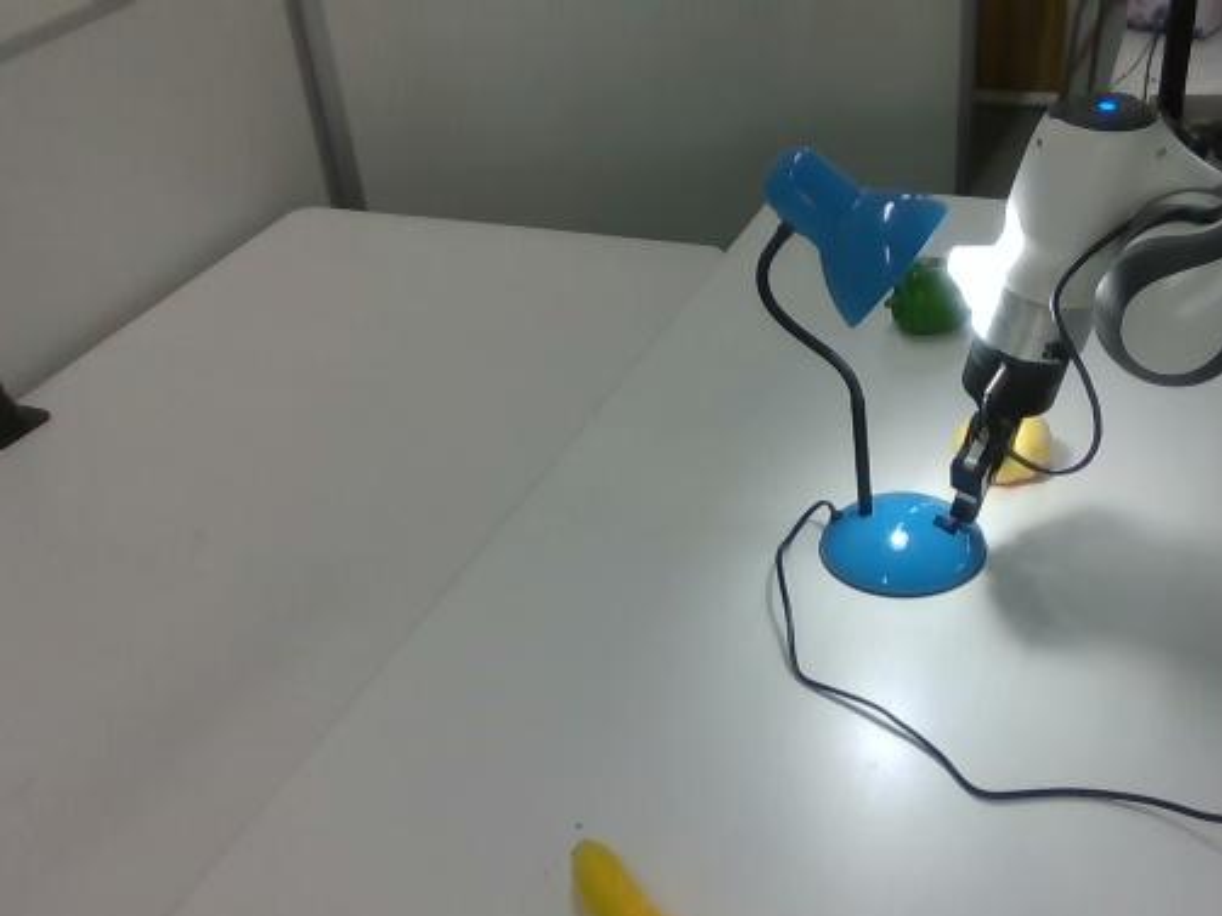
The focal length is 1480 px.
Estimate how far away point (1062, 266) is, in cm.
102.0
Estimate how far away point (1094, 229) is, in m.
1.00
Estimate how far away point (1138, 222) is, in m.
0.99
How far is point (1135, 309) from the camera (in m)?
0.93
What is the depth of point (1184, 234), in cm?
93.0
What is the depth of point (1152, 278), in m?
0.92
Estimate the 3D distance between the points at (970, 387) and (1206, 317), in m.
0.23
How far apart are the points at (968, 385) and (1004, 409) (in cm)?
3.4
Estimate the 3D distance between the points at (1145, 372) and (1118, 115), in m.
0.17
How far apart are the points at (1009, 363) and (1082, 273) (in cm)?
10.0
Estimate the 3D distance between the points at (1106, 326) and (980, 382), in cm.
15.9
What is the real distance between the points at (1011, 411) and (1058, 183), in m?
0.18
